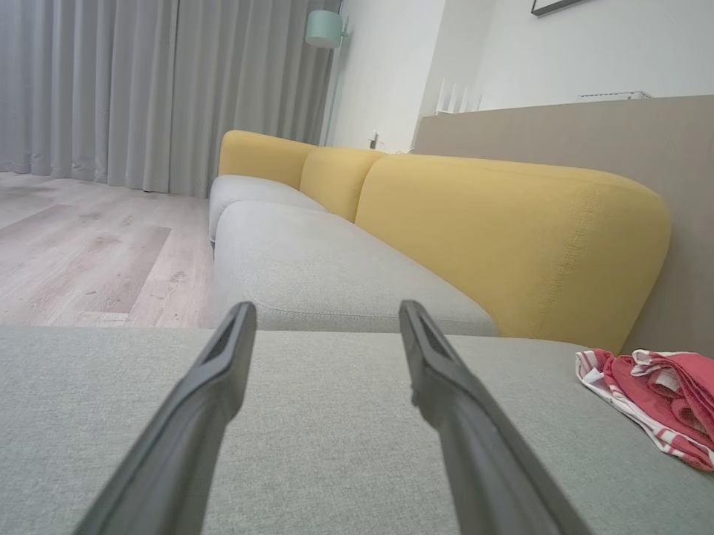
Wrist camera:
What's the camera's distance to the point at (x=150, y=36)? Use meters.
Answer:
2.881 meters
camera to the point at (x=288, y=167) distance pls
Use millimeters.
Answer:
2744 millimeters
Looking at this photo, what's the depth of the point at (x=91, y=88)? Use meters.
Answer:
2.851 meters
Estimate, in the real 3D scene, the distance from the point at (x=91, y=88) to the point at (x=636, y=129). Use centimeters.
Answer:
366.8 centimeters
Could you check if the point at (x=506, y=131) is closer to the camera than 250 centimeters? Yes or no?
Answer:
yes
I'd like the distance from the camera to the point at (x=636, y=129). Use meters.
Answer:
0.948 meters
